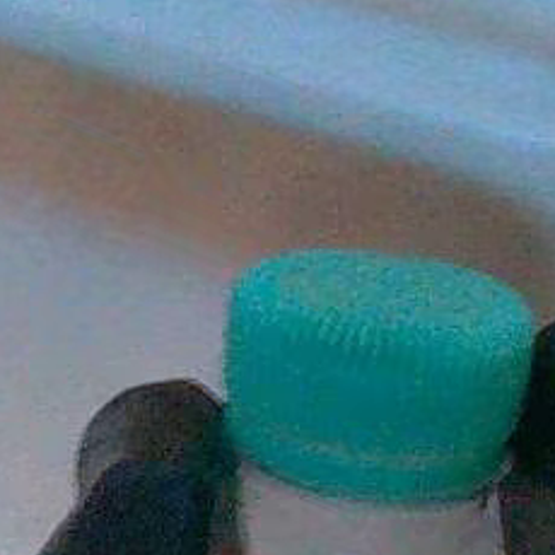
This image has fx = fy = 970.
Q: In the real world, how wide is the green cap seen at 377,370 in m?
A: About 0.03 m.
